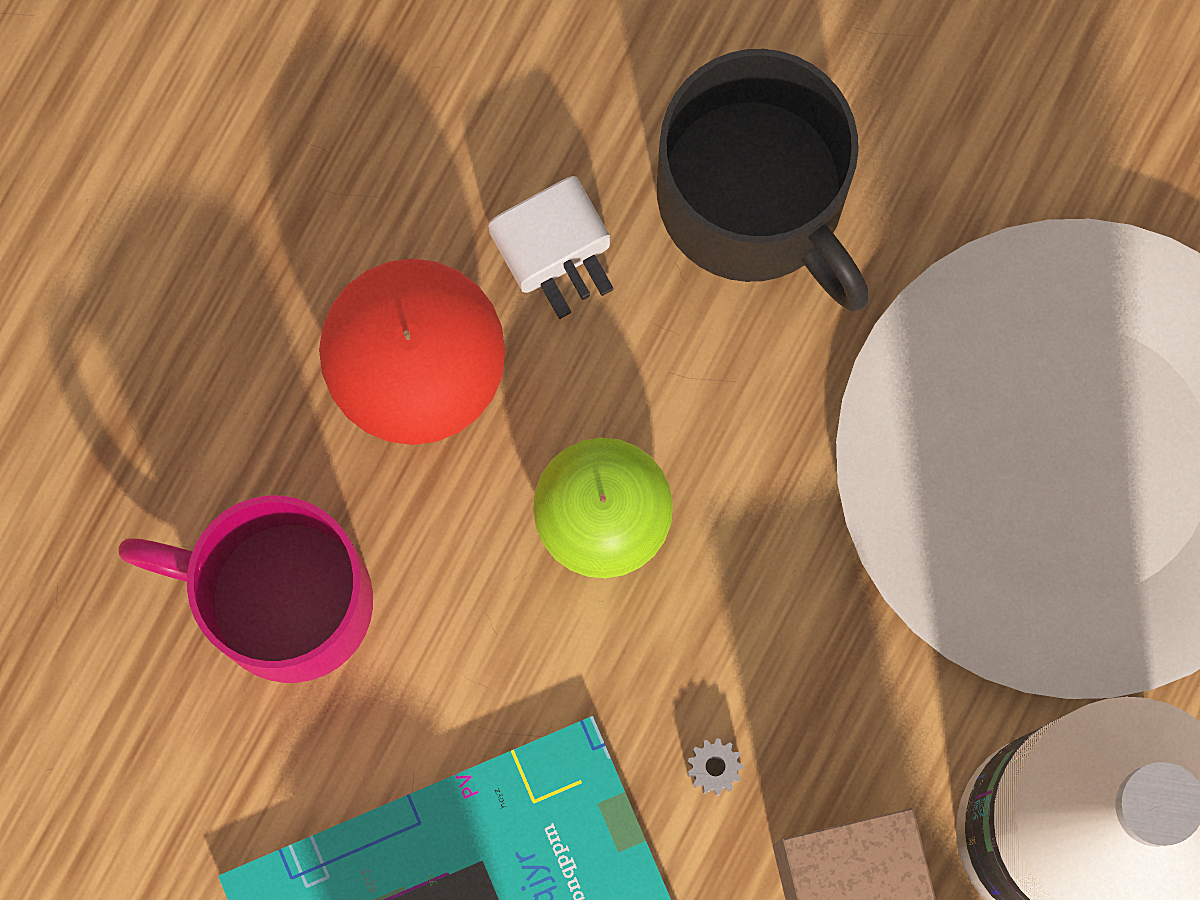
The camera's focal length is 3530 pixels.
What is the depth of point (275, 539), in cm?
159.3
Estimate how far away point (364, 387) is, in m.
1.538
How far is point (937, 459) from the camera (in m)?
1.597
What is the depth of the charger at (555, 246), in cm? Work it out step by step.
Real span ≈ 5.2 cm
Endpoints: (529, 198), (585, 298)
Span in pixels = √((585 − 529)² + (298 − 198)²) = 115 px
Depth = focal length × real span / span in pixels = 3530 × 5.2 / 115 = 159.6 cm
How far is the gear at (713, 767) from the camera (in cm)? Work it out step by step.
Real span ≈ 2.2 cm
Endpoints: (692, 767), (742, 767)
Span in pixels = 742 − 692 = 50 px
Depth = focal length × real span / span in pixels = 3530 × 2.2 / 50 = 155.3 cm
